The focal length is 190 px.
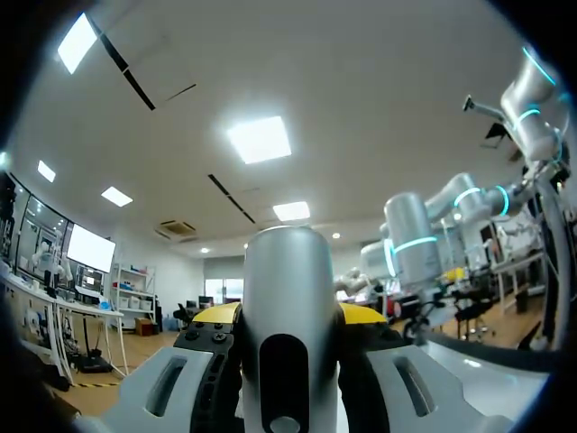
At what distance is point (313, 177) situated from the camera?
2712mm

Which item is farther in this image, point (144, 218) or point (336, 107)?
point (144, 218)

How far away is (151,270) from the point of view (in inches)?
151.53

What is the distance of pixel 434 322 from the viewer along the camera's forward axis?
0.781 ft

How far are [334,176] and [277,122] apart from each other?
1298 millimetres

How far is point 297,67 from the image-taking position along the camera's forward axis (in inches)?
47.73

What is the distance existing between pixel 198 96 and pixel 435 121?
8.750 ft

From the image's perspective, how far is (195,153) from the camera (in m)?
2.010

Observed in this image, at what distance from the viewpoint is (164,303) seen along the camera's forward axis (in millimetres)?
3948

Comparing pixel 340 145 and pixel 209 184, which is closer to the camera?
pixel 340 145

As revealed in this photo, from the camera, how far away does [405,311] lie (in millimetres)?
278

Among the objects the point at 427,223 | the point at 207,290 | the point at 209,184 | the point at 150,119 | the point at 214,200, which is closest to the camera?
the point at 427,223

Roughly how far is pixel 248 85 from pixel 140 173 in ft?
6.652

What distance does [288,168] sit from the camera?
8.217ft

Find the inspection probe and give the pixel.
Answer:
[286, 271]

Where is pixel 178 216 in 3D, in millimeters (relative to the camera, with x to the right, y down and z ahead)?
(-2297, -148, 3325)

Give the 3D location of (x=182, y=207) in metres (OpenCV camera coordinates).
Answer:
(-2.004, -0.298, 3.047)

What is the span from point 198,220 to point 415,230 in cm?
395.3
